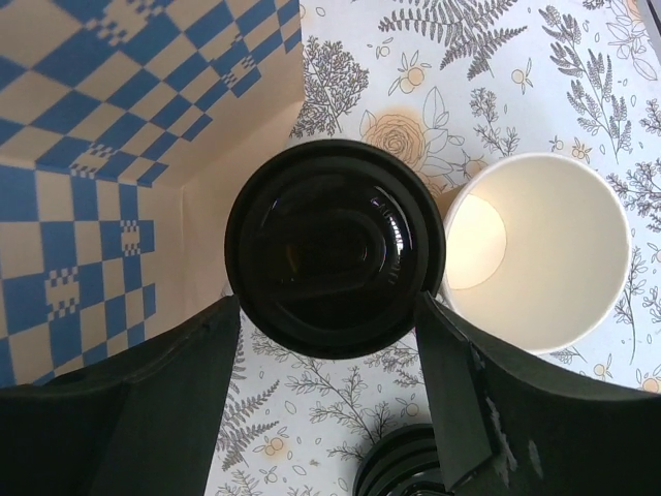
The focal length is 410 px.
Right now, the black lid is 26 mm from the gripper tips.
